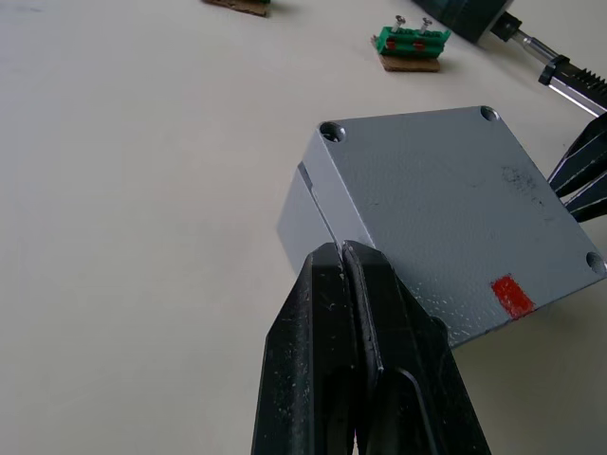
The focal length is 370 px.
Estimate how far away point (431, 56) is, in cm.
23.4
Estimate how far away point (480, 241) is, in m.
0.11
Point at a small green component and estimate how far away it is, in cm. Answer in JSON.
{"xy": [410, 43], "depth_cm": 22.2}
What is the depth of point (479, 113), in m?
0.13
